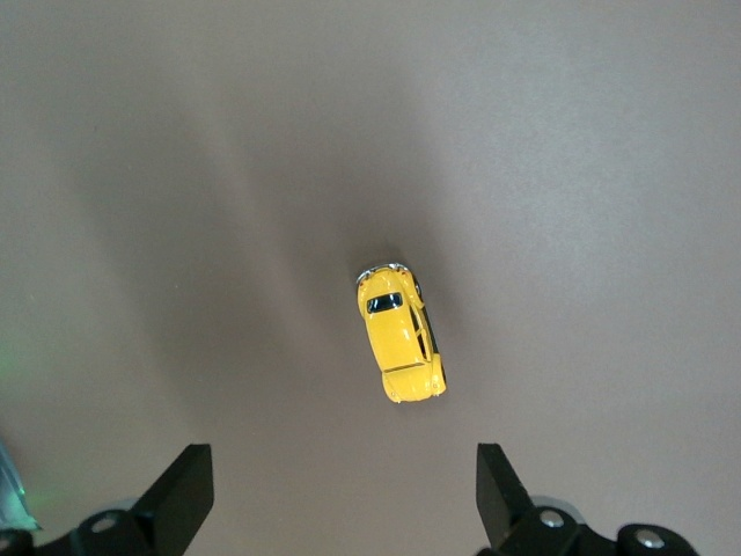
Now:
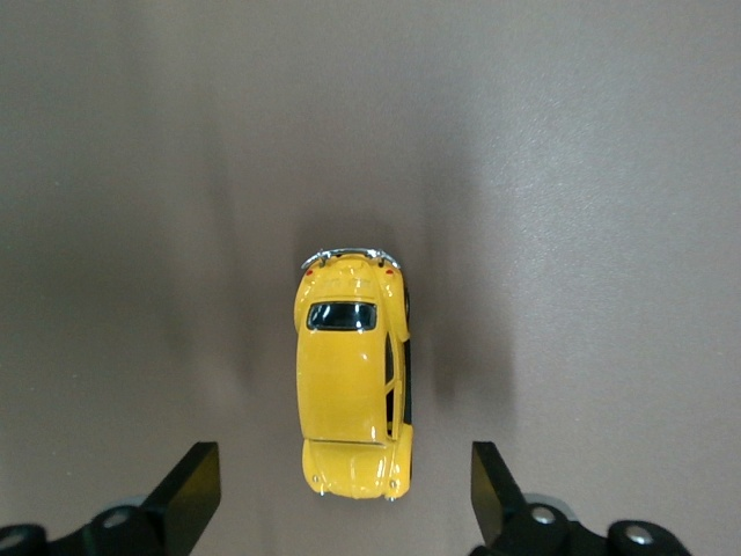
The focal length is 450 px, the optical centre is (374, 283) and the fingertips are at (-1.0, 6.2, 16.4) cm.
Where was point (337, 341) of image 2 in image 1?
[385, 316]
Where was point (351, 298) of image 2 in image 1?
[387, 292]
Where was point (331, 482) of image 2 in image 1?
[403, 394]
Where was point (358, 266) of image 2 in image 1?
[386, 274]
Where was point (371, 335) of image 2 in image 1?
[402, 309]
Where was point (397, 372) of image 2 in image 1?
[421, 324]
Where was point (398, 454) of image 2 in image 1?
[434, 369]
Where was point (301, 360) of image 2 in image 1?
[369, 332]
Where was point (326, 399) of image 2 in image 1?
[387, 348]
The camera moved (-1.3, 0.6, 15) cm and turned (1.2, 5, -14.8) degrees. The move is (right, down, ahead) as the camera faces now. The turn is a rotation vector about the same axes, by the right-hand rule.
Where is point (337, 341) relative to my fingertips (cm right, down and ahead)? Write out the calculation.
Match in image 1: (385, 316)
Lens distortion: small
Without the rotation = (385, 316) rotated by (-1.2, -5, 14.8) degrees = (336, 322)
Disparity in y = 322 - 341 = -19 px
Pixels from centre = 322 - 283 = 39 px
Depth = (focal length × move down - pixels from centre × move ahead) / disparity = (450 × 0.6 - 39 × 15) / (-19) = (270 - 585) / (-19) = -315 / (-19) = 16.6 cm
Right of the camera = (x - centre x) × depth / focal length = (337 - 374) × 16.6 / 450 = -1.4 cm
Down from the camera = (y - centre y) × depth / focal length = (341 - 283) × 16.6 / 450 = 2.1 cm
Offset = (right, down, depth) - fingertips = (-1.4, 2.1, 16.6) - (-1.0, 6.2, 16.4) = (-0.4, -4.1, 0.2) cm
Between the fingers? no
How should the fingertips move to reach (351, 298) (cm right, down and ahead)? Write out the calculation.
Match in image 1: (387, 292)
Lens distortion: small
Without the rotation = (387, 292) rotated by (-1.2, -5, 14.8) degrees = (344, 299)
Disparity in x = 344 - 351 = -7 px, too small to triangulate
Depth by eye ≈ 16.9 cm
Right of the camera = (x - centre x) × depth / focal length = (351 - 374) × 16.9 / 450 = -0.9 cm
Down from the camera = (y - centre y) × depth / focal length = (298 - 283) × 16.9 / 450 = 0.6 cm
Offset = (right, down, depth) - fingertips = (-0.9, 0.6, 16.9) - (-1.0, 6.2, 16.4) = (0.1, -5.6, 0.5) cm
Between the fingers? no
